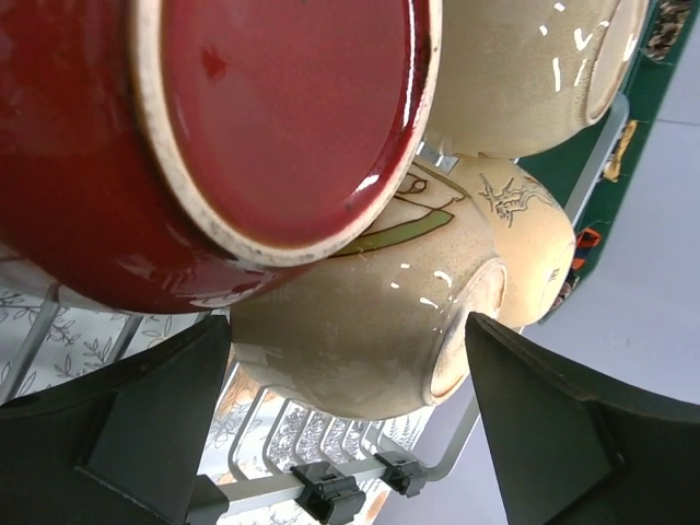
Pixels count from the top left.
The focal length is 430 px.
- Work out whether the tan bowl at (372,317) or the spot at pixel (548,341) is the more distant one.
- the spot at pixel (548,341)
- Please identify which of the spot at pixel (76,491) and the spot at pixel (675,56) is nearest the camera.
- the spot at pixel (76,491)
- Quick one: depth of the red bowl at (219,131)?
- 5.2cm
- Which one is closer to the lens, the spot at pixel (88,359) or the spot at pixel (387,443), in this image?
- the spot at pixel (88,359)
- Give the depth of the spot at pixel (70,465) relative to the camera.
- 6.6cm
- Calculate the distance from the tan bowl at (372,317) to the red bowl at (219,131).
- 8.5cm
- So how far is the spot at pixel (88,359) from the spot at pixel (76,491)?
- 11.2cm
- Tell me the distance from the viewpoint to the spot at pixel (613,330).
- 51.3cm
